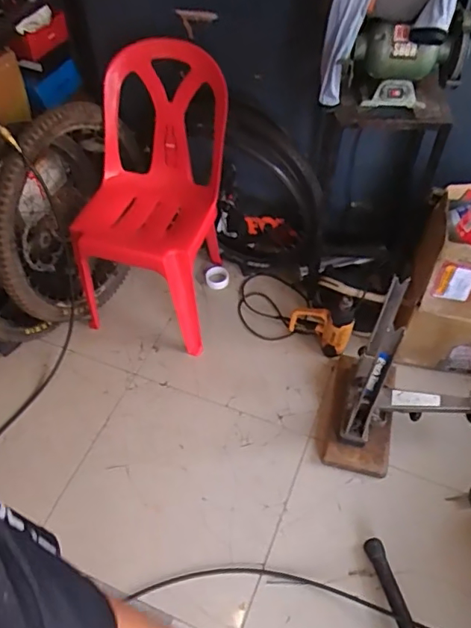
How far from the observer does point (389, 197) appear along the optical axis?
1.694 metres

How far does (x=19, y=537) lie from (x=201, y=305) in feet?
5.145

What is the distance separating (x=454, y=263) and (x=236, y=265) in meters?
0.798

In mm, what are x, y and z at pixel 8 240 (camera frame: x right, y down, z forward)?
(-607, -197, 1397)

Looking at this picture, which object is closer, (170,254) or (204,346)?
(170,254)

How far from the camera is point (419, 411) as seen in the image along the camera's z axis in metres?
1.467

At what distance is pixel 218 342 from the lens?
70.64 inches

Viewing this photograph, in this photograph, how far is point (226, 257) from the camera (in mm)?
1962

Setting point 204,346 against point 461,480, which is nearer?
point 461,480

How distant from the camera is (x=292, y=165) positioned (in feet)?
5.518

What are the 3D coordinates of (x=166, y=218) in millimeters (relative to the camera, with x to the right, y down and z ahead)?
(-211, -291, 1621)

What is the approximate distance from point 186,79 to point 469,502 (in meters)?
1.386

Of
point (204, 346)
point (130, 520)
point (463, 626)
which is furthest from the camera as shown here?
point (204, 346)

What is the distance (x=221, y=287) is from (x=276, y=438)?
61.1cm

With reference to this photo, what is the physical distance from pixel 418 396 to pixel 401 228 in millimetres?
561

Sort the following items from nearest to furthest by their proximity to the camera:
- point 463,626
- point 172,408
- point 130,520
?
point 463,626 → point 130,520 → point 172,408

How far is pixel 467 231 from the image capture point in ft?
4.492

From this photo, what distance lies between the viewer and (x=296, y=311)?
1.738 m

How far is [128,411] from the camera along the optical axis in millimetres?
1616

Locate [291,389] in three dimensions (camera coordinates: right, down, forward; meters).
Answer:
(0.176, 0.239, 1.661)

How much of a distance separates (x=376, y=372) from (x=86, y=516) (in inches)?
33.79

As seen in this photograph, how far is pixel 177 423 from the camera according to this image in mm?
1590

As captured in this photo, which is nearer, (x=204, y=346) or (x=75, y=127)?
(x=75, y=127)
